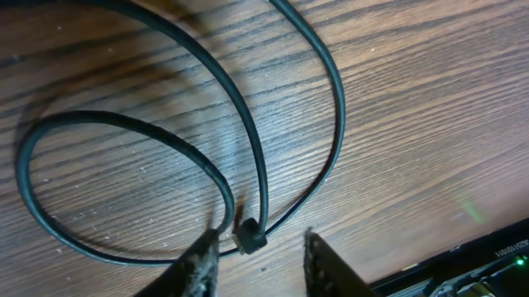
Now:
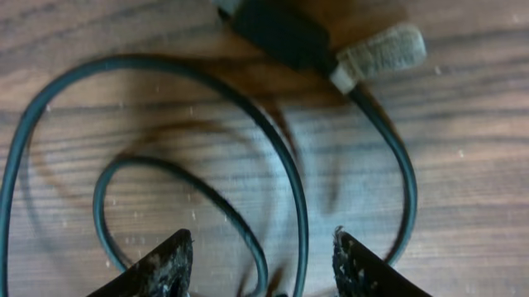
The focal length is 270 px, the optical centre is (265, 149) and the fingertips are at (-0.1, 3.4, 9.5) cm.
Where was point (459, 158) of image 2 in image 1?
[371, 53]
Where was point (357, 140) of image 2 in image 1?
[287, 51]
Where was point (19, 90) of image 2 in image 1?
out of view
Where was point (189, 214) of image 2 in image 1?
[137, 167]
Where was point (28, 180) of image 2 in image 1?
out of view
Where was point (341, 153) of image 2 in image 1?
[276, 66]
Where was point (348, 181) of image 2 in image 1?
[285, 95]
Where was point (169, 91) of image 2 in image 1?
[76, 27]
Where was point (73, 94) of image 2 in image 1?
out of view
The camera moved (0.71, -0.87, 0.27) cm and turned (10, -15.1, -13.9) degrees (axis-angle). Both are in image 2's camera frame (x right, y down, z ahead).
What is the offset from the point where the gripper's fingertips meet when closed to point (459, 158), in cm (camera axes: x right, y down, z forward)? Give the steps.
In image 1: (371, 53)
Lens distortion: small
With the camera's turn undone = (371, 53) rotated by (-10, 15.1, 13.9) degrees = (476, 132)
Shift in y = 132 − 158 = -26 px
Pixels from centre = 132 − 149 = -17 px
Depth = (focal length × move down − pixels from centre × move ahead) ÷ shift = (270 × (-0.87) − (-17) × 0.27) ÷ (-26) = (-234.9 − (-4.59)) ÷ (-26) = -230.31 ÷ (-26) = 8.9 cm
Right of the camera = (x − centre x) × depth ÷ focal length = (459 − 265) × 8.9 ÷ 270 = 6.4 cm
Down from the camera = (y − centre y) × depth ÷ focal length = (158 − 149) × 8.9 ÷ 270 = 0.3 cm
From the fingertips = (right, down, depth) − fingertips = (6.4, 0.3, 8.9) − (-0.1, 3.4, 9.5) = (6.5, -3.1, -0.6) cm
Is that point where the fingertips would close? no
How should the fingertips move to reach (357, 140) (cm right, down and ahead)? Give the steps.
In image 1: (287, 51)
Lens distortion: small
With the camera's turn undone = (287, 51) rotated by (-10, 15.1, 13.9) degrees = (377, 114)
Shift in y = 114 − 140 = -26 px
Pixels from centre = 114 − 149 = -35 px
Depth = (focal length × move down − pixels from centre × move ahead) ÷ shift = (270 × (-0.87) − (-35) × 0.27) ÷ (-26) = (-234.9 − (-9.45)) ÷ (-26) = -225.45 ÷ (-26) = 8.7 cm
Right of the camera = (x − centre x) × depth ÷ focal length = (357 − 265) × 8.7 ÷ 270 = 3.0 cm
Down from the camera = (y − centre y) × depth ÷ focal length = (140 − 149) × 8.7 ÷ 270 = -0.3 cm
From the fingertips = (right, down, depth) − fingertips = (3.0, -0.3, 8.7) − (-0.1, 3.4, 9.5) = (3.1, -3.7, -0.8) cm
Is that point where the fingertips would close? no
